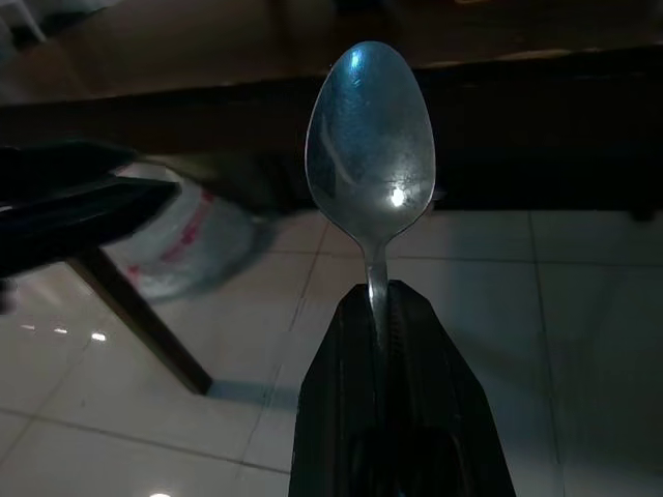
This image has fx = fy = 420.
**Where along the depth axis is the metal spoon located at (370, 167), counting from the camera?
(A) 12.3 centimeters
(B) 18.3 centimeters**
A

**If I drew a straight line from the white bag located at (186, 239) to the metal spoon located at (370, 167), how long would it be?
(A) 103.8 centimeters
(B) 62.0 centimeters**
A

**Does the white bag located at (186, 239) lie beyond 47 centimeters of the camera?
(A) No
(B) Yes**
B

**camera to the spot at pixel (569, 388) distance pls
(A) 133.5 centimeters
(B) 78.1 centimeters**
B

